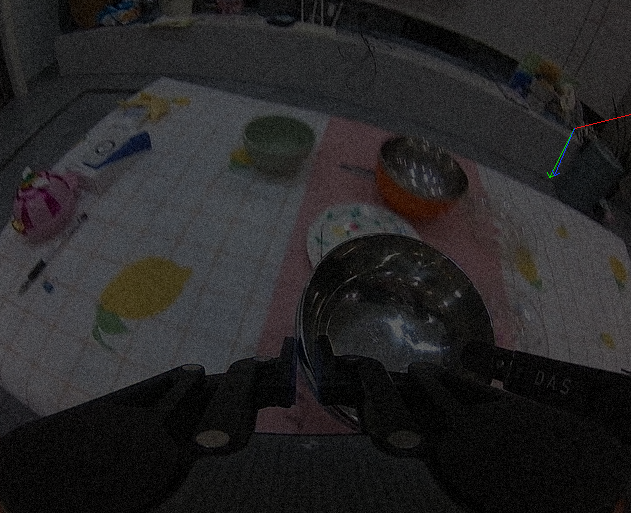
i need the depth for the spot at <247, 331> 28.9 cm
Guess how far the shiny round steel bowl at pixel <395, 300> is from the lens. 19.8 cm
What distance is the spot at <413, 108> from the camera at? 135.6 cm
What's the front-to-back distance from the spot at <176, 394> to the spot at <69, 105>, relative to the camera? 109.0 cm
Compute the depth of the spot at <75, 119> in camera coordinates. 109.0 cm
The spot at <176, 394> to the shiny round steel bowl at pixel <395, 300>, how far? 15.2 cm
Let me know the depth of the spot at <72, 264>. 29.0 cm
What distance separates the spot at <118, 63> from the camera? 132.2 cm
